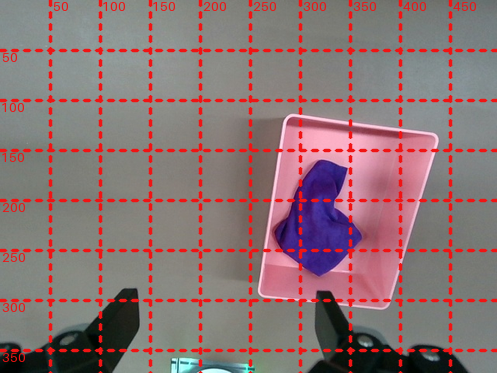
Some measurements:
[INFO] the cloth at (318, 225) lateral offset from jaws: Right: 14.4 cm.
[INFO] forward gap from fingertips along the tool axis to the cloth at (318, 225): 40.0 cm.
